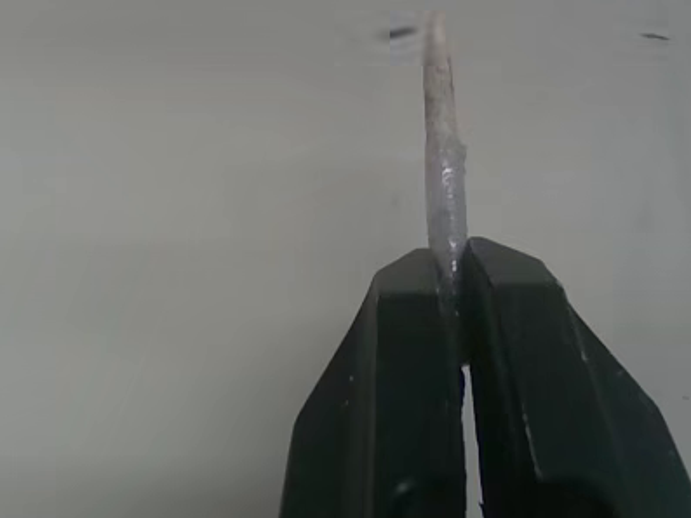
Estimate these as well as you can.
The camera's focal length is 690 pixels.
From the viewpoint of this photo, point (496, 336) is seventy millimetres away.
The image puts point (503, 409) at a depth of sixty-five millimetres.
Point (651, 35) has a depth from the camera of one hundred fifty-four millimetres.
